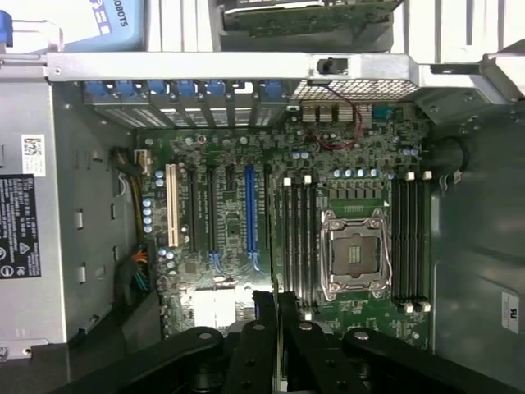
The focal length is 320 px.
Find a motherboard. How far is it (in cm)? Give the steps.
Position in the image: (287, 207)
Edge pixels: (144, 223), (429, 225)
Size in pixels = √((429 − 144)² + (225 − 223)²) = 285 px
Actual size ≈ 32.0 cm
Depth = focal length × actual size / size in pixels = 320 × 32.0 / 285 = 35.9 cm
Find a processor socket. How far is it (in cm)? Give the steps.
Position in the image: (354, 244)
Edge pixels: (320, 255), (388, 254)
Size in pixels = √((388 − 320)² + (255 − 254)²) = 68 px
Actual size ≈ 7.8 cm
Depth = focal length × actual size / size in pixels = 320 × 7.8 / 68 = 36.7 cm
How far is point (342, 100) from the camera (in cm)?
32.1
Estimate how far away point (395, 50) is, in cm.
38.0
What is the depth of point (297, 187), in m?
0.347
